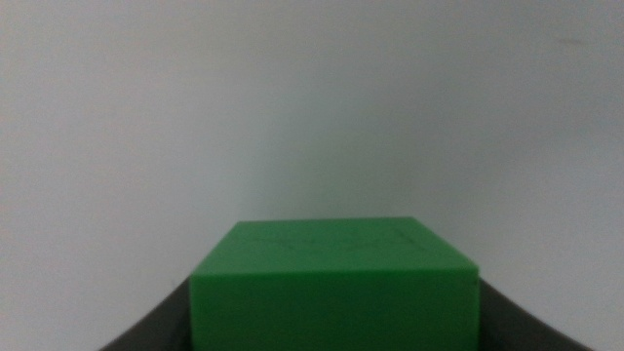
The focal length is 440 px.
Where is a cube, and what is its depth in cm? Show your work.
Location: (335, 283)
Endpoints: (190, 284), (479, 284)
Apparent size = 479 − 190 = 289 px
True size ≈ 5.7 cm
Distance = focal length × true size / apparent size = 440 × 5.7 / 289 = 8.7 cm
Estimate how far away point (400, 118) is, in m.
0.155
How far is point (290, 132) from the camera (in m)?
0.152
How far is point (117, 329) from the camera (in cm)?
15.5
